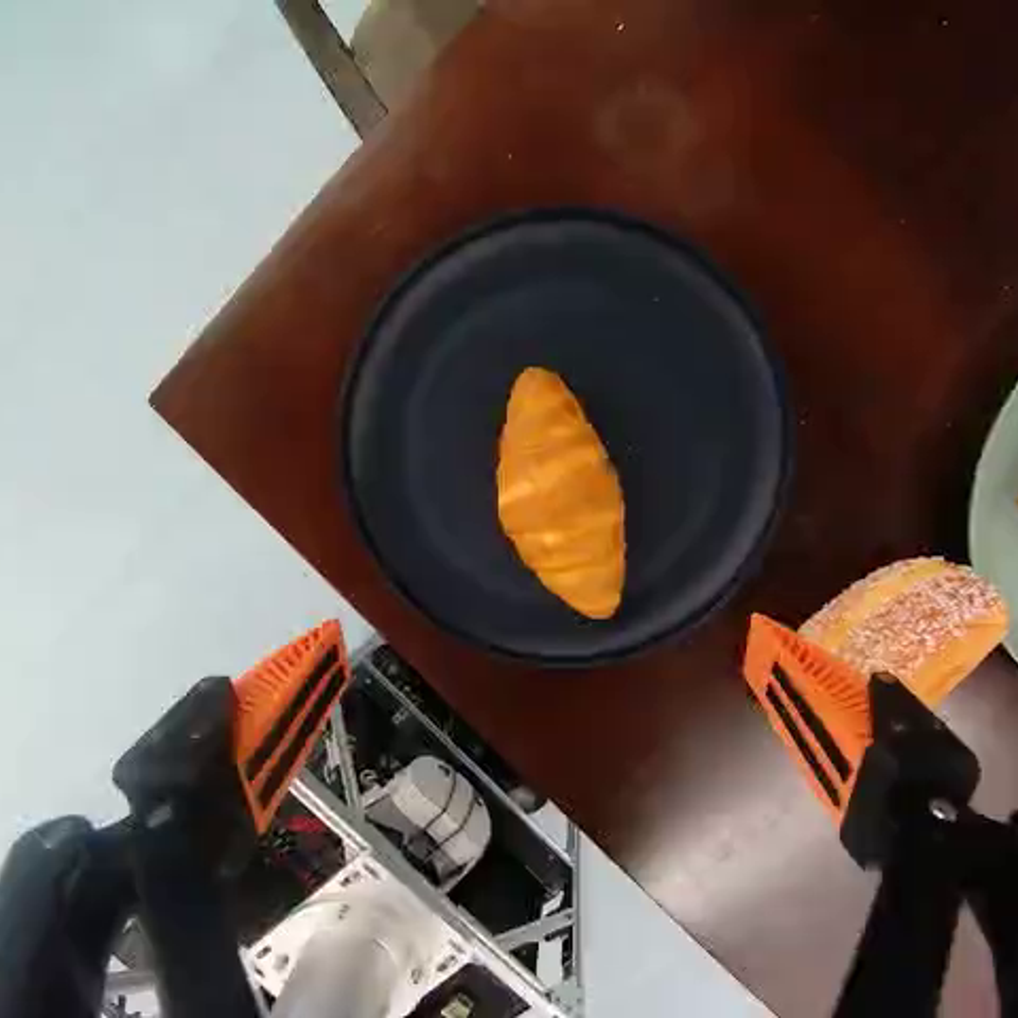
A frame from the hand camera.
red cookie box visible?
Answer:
Nope
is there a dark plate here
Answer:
Yep
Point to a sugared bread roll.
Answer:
<910, 620>
